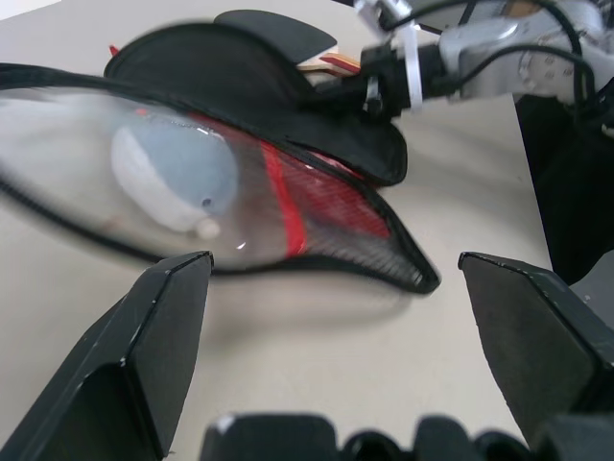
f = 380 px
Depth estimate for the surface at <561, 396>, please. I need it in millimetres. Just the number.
65
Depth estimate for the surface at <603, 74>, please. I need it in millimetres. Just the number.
265
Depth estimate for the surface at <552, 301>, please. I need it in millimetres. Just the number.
69
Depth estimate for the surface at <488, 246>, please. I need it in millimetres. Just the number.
312
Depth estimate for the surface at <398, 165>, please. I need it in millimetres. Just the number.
340
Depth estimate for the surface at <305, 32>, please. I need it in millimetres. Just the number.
504
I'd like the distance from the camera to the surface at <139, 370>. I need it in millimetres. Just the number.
60
